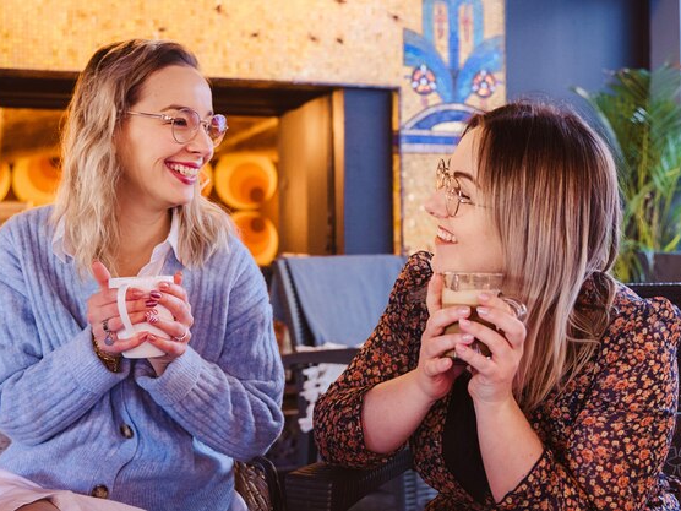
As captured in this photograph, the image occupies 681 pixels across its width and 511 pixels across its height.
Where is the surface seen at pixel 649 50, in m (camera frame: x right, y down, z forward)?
(2.42, -1.60, 7.48)

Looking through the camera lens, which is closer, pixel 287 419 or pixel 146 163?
pixel 146 163

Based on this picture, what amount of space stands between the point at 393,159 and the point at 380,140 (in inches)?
6.4

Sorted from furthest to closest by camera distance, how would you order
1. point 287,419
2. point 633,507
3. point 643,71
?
1. point 643,71
2. point 287,419
3. point 633,507

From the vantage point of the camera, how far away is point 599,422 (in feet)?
4.87

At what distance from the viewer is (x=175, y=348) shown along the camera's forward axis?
1.66 m

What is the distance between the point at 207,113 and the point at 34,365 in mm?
607

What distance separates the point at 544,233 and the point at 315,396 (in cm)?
209

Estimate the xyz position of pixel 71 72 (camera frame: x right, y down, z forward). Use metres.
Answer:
(-1.61, -1.09, 5.71)

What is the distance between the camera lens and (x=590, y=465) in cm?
146

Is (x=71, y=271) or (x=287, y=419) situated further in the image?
(x=287, y=419)

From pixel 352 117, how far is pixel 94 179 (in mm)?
4697

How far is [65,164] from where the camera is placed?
1982 millimetres

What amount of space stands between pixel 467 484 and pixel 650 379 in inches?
14.4

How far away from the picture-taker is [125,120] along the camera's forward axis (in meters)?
1.92

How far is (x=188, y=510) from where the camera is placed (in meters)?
1.85

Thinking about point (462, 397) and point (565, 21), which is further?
point (565, 21)

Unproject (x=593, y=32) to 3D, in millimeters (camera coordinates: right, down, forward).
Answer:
(1950, -1718, 7361)

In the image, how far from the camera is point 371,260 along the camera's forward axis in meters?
4.38

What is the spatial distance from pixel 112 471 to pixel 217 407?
22cm

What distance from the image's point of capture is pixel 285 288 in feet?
12.9

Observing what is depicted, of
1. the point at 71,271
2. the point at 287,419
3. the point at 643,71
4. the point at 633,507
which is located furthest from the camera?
the point at 643,71

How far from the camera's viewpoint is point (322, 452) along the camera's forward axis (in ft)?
5.74
